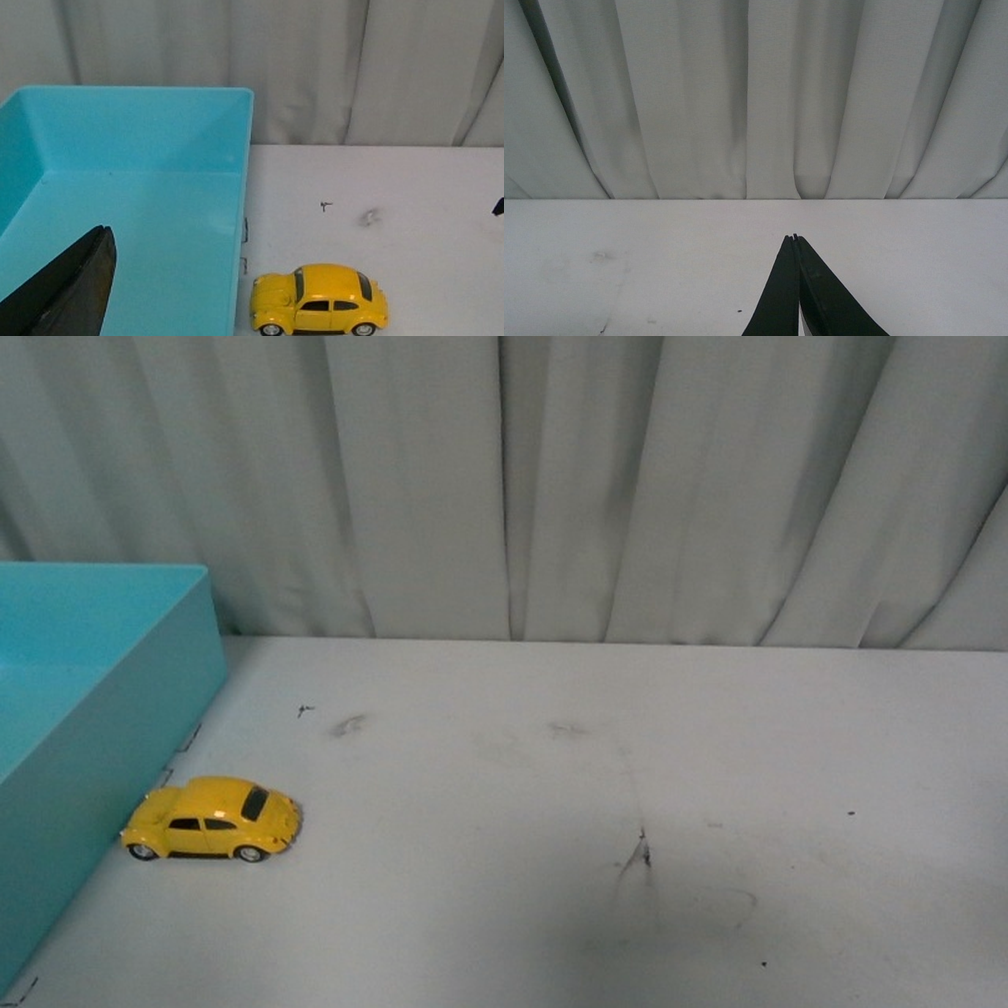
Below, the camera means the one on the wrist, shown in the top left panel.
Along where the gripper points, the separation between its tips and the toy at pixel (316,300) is 173 millimetres.
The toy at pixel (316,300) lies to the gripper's right.
